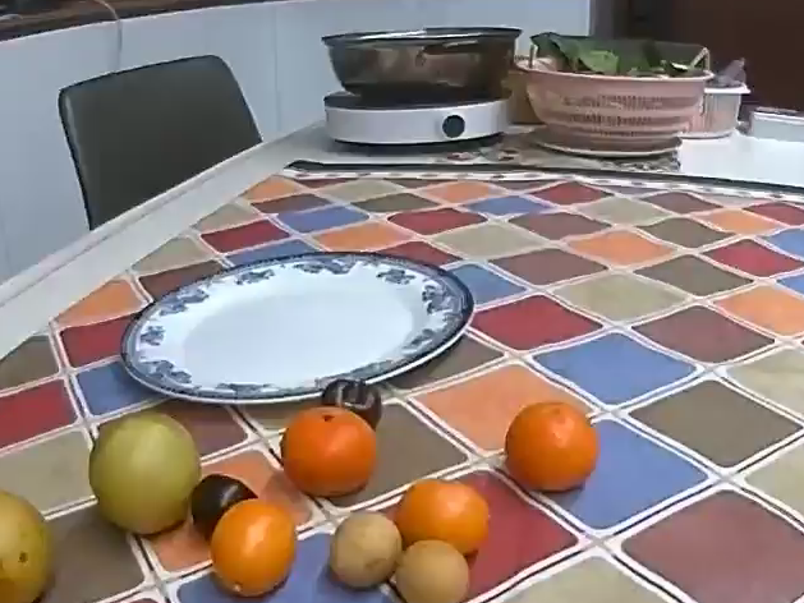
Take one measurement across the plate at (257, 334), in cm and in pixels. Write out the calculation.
True size ~ 21.5 cm
Edge pixels: (120, 354), (471, 300)
Size in the image = sqrt((471 - 120)**2 + (354 - 300)**2) = 355 px
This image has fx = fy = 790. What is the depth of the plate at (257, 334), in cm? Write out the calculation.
Distance = focal length * true size / size in the image = 790 * 21.5 / 355 = 47.8 cm
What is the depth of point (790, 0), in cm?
215.8
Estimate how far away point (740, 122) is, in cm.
115.1
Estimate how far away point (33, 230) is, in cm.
118.2
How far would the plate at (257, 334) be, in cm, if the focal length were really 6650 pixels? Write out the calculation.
Distance = focal length * true size / size in the image = 6650 * 21.5 / 355 = 402.7 cm
